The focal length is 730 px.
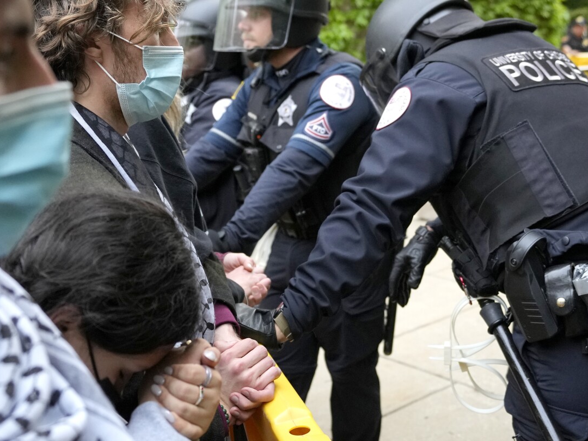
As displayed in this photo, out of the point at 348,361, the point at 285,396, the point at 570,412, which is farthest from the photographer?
the point at 348,361

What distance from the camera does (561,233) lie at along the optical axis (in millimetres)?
2158

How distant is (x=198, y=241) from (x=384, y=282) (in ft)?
5.06

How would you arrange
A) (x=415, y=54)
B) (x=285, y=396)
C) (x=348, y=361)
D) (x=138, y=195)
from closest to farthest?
1. (x=138, y=195)
2. (x=285, y=396)
3. (x=415, y=54)
4. (x=348, y=361)

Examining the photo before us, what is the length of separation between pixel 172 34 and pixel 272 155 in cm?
184

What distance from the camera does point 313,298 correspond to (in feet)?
7.83

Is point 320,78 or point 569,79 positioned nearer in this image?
point 569,79

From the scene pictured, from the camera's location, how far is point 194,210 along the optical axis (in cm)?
239

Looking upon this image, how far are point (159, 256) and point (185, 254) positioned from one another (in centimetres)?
8

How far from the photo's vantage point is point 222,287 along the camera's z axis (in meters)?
2.14

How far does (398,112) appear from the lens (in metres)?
2.32

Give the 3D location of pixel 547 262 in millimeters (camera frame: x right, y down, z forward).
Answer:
(766, 127, 2171)

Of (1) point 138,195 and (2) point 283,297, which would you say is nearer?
(1) point 138,195

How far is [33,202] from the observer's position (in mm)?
861

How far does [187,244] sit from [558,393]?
1332mm

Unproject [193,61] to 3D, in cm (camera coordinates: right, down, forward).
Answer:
(-67, -107, 494)

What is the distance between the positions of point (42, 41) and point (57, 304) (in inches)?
35.5

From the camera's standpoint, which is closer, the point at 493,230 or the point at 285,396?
the point at 285,396

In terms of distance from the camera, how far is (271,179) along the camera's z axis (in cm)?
345

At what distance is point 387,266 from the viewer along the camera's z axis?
354 cm

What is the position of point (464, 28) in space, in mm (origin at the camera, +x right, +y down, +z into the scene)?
(603, -681, 2568)

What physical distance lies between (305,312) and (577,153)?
100cm

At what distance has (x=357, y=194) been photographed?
235 cm
